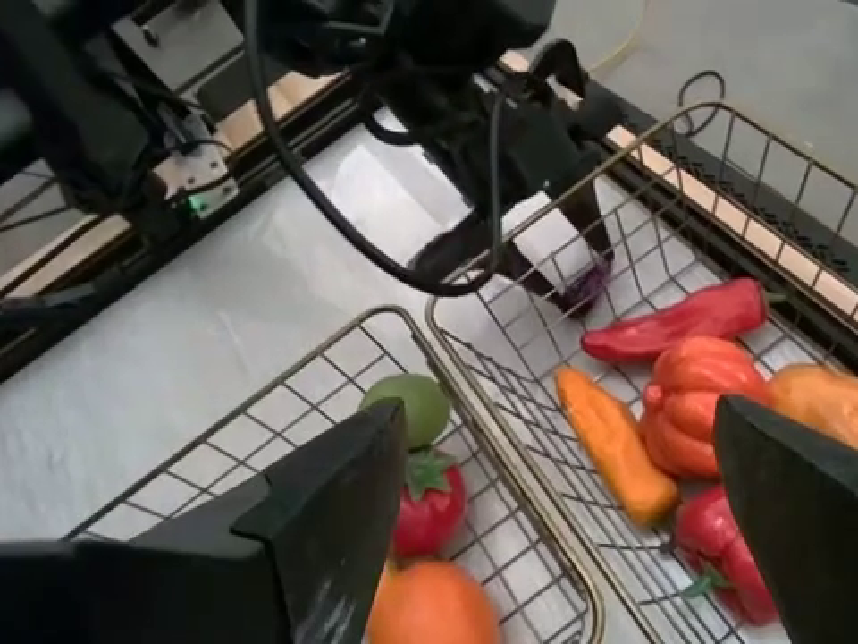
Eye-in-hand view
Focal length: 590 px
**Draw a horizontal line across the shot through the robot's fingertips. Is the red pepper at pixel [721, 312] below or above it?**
Above

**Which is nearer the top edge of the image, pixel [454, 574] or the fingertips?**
The fingertips

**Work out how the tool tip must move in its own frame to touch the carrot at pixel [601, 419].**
4.9 centimeters to the right, 13.4 centimeters down, 23.8 centimeters forward

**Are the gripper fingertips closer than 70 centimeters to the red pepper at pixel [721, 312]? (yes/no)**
Yes

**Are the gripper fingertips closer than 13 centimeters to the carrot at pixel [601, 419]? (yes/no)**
No

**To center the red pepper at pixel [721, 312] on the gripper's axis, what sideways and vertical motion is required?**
12.7 centimeters to the right, 7.0 centimeters down

